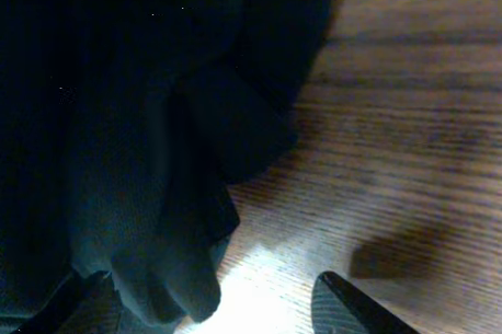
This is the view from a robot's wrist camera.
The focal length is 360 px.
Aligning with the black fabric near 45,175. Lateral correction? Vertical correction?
That's 4.4 centimeters to the left and 2.9 centimeters up.
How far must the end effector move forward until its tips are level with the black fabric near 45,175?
1.0 centimeters in the pointing direction.
